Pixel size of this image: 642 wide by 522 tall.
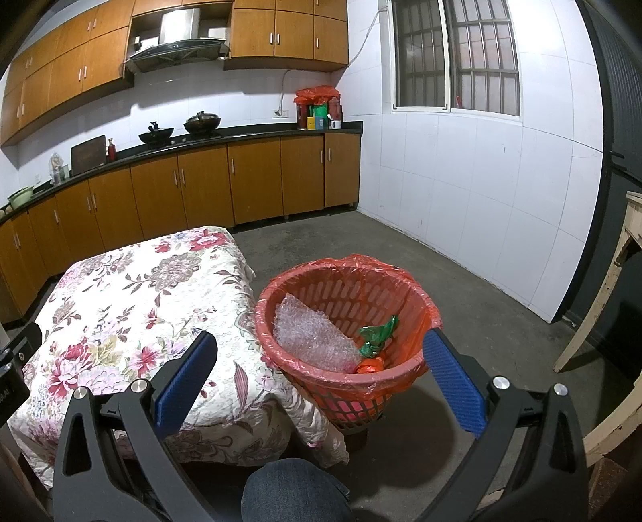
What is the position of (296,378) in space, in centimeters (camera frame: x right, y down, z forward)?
(-3.0, 14.9, 28.8)

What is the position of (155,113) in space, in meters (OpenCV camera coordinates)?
(-1.478, -1.323, 1.561)

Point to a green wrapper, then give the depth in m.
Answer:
[375, 335], 0.438 m

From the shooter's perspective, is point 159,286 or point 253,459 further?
point 159,286

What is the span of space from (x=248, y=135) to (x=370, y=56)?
1.27m

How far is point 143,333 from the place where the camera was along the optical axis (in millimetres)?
299

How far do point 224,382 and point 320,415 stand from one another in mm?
138

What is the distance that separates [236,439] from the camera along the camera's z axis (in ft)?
0.76

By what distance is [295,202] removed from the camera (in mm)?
2046

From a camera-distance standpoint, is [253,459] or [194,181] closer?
[253,459]

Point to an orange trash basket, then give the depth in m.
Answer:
(341, 281), 0.492 m

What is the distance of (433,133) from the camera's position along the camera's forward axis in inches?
53.36

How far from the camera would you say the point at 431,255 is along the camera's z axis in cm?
157.3

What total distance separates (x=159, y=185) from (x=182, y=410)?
1871mm

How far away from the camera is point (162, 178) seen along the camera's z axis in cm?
144.4

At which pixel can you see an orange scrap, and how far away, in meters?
(371,366), 0.430 meters

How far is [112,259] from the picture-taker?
0.51 m

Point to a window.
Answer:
(454, 56)

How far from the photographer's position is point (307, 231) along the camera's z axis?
1.92 m

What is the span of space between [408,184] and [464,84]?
914 millimetres

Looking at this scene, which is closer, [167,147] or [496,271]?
[496,271]
